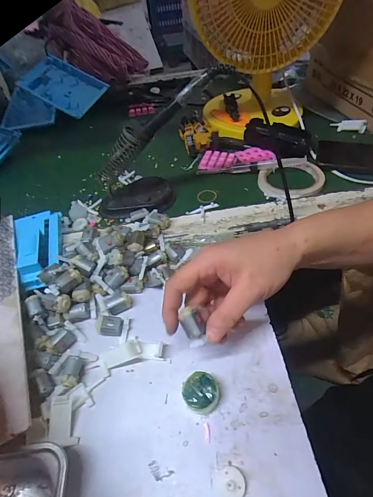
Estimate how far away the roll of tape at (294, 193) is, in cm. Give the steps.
Edges: (257, 184), (325, 176)
True size: about 10.6 cm
Size in pixels = sqrt((325 - 257)^2 + (184 - 176)^2) = 68 px
Focal length: about 300 px
Distance from the camera = focal length * true size / size in pixels = 300 * 10.6 / 68 = 46.8 cm
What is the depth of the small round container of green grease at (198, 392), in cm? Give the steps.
Edges: (201, 371), (201, 414)
True size: about 4.1 cm
Size in pixels = 414 - 371 = 43 px
Distance from the camera = focal length * true size / size in pixels = 300 * 4.1 / 43 = 28.6 cm
